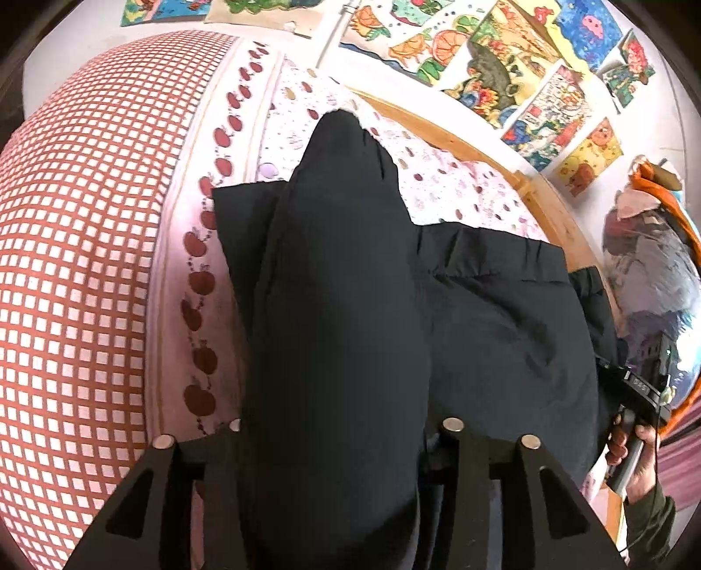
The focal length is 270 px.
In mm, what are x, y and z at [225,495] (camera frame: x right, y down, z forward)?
(-33, 53, 56)

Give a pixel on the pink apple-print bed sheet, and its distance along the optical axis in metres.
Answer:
(442,184), 0.406 metres

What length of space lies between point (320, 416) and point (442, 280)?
135 millimetres

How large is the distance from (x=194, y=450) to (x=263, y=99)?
0.977 ft

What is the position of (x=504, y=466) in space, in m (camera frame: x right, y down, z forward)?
(0.051, 0.052, 0.064)

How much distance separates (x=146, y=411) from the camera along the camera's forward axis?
0.10 m

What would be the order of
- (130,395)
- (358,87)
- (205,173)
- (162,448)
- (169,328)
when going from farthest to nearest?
(358,87), (205,173), (169,328), (130,395), (162,448)

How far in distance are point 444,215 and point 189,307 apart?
14.49 inches

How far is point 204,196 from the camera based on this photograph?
162mm

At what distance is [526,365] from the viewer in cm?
13.7

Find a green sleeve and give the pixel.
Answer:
(648, 522)

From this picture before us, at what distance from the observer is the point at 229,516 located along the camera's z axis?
0.05m

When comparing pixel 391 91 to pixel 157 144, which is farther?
pixel 391 91

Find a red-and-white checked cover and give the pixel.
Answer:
(78, 263)

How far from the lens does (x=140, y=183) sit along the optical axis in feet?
0.40

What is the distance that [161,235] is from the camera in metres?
0.13

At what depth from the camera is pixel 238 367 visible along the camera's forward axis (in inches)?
5.81

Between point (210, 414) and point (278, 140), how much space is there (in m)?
0.24

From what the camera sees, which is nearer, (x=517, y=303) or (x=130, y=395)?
(x=130, y=395)

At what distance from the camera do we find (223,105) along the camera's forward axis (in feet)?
0.57

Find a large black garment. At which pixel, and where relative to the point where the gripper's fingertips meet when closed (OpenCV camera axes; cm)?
[495, 325], offset (9.4, -2.2, 2.2)
